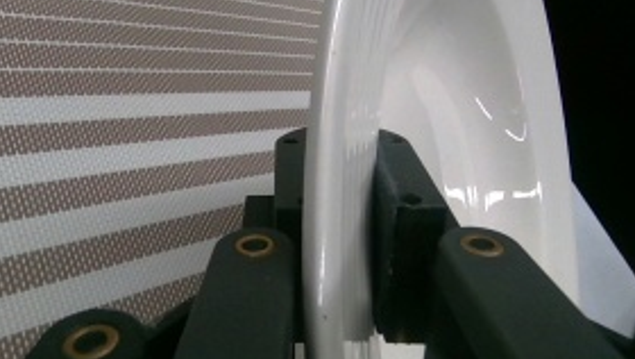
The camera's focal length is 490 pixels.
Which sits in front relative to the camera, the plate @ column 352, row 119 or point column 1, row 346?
The plate @ column 352, row 119.
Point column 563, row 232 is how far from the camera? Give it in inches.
8.6 in.
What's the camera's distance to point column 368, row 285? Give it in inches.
3.5 in.
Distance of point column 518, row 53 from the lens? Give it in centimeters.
19.6 cm.
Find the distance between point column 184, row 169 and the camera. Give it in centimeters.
20.1 cm.
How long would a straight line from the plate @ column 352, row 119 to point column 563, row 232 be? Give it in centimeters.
17.0 cm.
